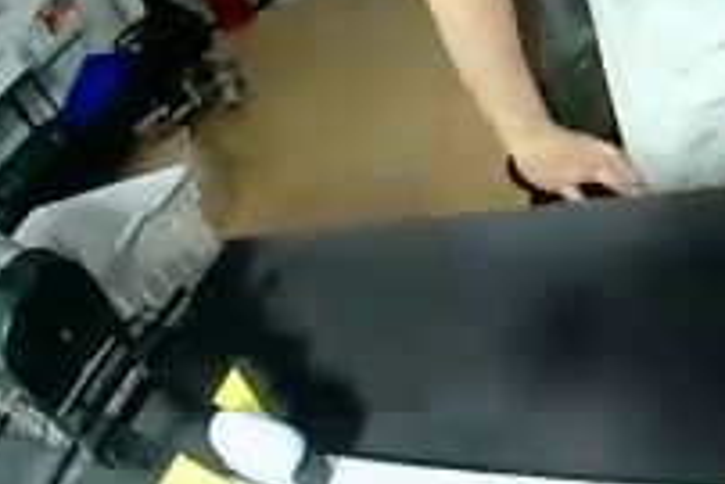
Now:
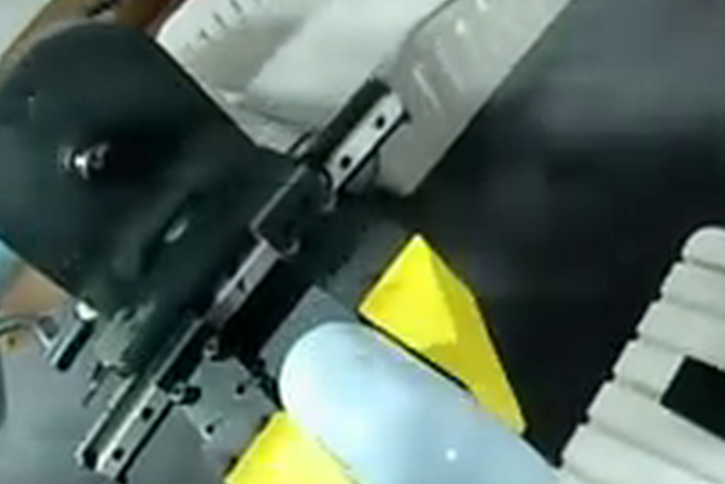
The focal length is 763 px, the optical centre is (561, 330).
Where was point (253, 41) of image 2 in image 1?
hidden
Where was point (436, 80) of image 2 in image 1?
hidden
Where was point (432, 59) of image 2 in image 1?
hidden
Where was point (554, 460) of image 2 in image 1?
out of view
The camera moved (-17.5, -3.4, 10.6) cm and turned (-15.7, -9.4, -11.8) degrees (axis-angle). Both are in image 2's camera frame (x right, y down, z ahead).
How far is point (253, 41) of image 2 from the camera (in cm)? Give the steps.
In image 1: hidden, so can't triangulate
Depth ≈ 60.0 cm
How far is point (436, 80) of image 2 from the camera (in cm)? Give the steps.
In image 1: hidden, so can't triangulate
Depth ≈ 40.4 cm
